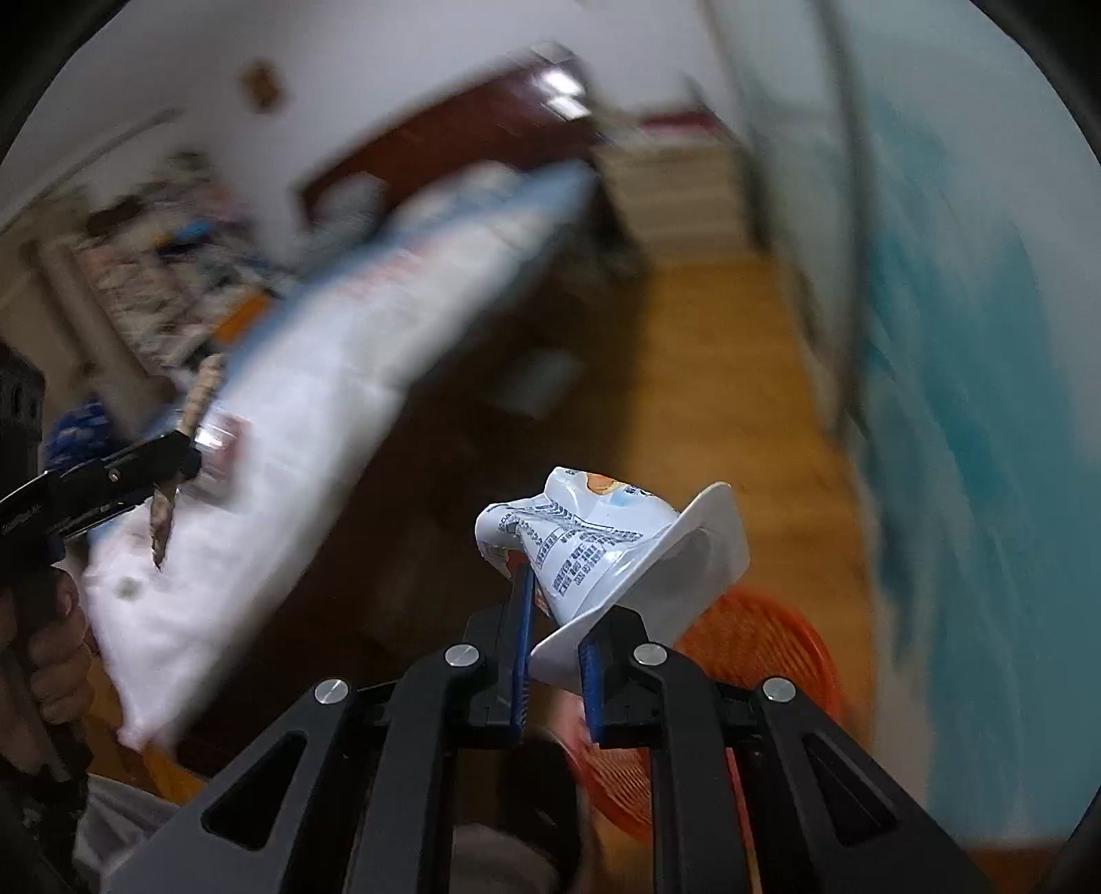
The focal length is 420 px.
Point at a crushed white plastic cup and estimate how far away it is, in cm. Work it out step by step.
Location: (602, 544)
Opposite edges: (542, 594), (731, 493)
Span in the image = sqrt((731 - 542)**2 + (594 - 493)**2) = 214 px
Actual span ~ 5.4 cm
Distance from the camera = focal length * actual span / span in the image = 420 * 5.4 / 214 = 10.6 cm
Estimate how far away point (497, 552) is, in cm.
14.2
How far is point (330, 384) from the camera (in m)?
0.442
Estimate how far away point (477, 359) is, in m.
0.669
